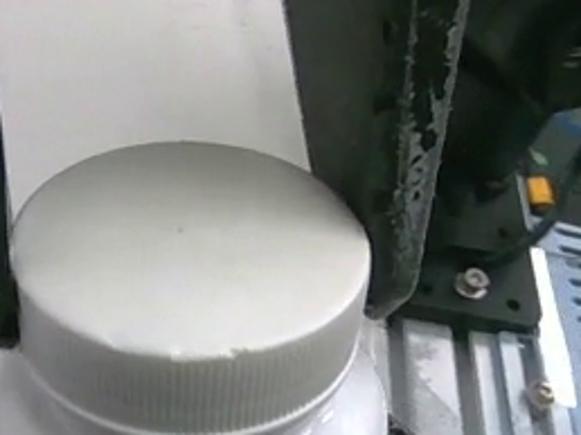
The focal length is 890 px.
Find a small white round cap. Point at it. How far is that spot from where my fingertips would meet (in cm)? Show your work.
Where the fingertips would meet: at (186, 416), depth ≈ 14.9 cm
Small white round cap: at (192, 276), depth ≈ 9.0 cm
Ahead = object depth - fingertip depth = 9.0 - 14.9 = -5.9 cm
Right of the fingertips ≈ 0.1 cm
Down from the fingertips ≈ -2.1 cm
Total distance = sqrt(ahead^2 + right^2 + down^2) = sqrt((-5.9)^2 + 0.1^2 + (-2.1)^2) = 6.3 cm
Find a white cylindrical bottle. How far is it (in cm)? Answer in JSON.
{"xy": [188, 400], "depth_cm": 8.5}
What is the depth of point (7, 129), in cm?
38.0
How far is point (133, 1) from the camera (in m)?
0.446
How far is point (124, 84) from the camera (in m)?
0.411
